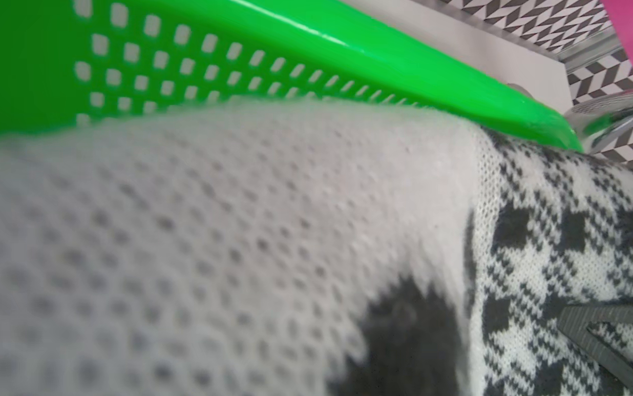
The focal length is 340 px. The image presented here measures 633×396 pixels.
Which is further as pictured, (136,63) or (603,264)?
(603,264)

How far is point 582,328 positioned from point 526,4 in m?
0.418

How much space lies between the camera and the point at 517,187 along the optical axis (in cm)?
15.3

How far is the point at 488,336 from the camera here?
16.6 centimetres

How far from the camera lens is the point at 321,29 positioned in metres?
0.120

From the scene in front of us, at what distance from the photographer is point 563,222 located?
0.526ft

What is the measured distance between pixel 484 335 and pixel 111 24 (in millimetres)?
188

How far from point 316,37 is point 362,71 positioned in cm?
2.8

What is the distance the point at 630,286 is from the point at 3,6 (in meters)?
0.267

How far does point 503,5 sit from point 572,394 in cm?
41.8

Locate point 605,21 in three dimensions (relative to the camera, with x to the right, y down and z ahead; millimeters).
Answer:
(464, -266, 506)

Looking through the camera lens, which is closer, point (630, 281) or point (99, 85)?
point (99, 85)

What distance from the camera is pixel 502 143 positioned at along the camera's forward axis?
15.6cm

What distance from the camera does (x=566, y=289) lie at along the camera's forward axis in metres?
0.164

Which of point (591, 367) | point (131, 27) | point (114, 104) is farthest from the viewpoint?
point (591, 367)

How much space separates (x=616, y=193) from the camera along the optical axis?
0.166 m

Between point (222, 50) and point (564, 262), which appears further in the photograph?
point (564, 262)

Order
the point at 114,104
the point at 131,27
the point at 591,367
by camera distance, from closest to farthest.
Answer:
the point at 131,27 < the point at 114,104 < the point at 591,367

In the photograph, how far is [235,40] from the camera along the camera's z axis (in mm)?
119

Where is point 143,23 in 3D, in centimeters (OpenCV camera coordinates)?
(-5.3, -5.0, 11.2)

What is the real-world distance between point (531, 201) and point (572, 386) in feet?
0.361

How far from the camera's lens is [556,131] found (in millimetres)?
221

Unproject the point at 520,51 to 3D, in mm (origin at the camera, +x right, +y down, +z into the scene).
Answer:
(327, -219, 520)
